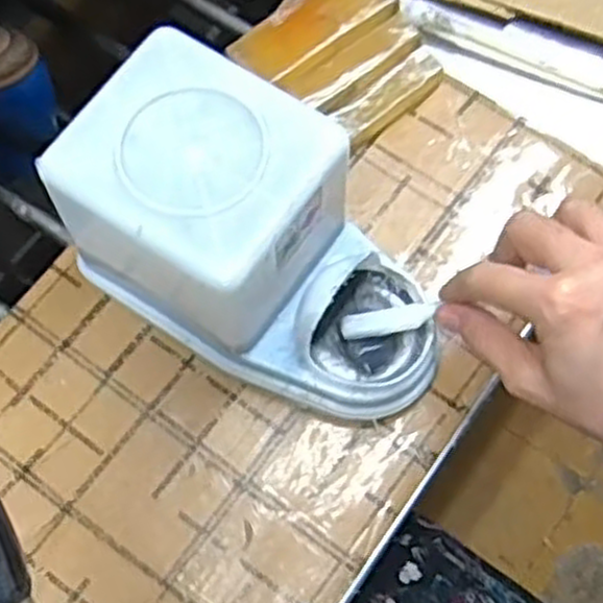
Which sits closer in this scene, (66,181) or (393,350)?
(66,181)

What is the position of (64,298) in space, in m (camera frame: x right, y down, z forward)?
(-0.131, -0.001, 0.446)

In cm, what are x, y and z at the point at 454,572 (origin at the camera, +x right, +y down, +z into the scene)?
(9.5, 16.9, 49.4)

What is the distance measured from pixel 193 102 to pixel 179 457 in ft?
0.56

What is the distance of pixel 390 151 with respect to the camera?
1.593ft

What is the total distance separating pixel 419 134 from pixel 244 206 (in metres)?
0.18

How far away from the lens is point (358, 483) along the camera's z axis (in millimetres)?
403

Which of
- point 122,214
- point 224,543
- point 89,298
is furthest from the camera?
point 89,298

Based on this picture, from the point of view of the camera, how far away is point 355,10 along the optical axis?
0.48m

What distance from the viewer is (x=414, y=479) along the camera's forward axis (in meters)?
0.41

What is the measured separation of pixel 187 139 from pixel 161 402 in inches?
5.36

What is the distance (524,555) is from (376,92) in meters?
0.87

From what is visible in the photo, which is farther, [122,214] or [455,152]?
[455,152]

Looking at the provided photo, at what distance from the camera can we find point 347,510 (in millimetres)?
399

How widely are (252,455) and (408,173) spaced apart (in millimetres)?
186

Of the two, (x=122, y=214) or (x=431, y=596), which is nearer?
(x=122, y=214)

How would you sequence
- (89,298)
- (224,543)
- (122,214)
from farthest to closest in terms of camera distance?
1. (89,298)
2. (224,543)
3. (122,214)

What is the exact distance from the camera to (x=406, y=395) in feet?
1.32

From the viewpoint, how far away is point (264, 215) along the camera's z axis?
1.150 ft

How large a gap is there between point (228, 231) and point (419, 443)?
152 millimetres

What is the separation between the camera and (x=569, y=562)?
1.15m

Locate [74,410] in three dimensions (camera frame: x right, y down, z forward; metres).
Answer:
(-0.119, 0.058, 0.420)

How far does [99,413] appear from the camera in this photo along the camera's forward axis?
41.9 centimetres
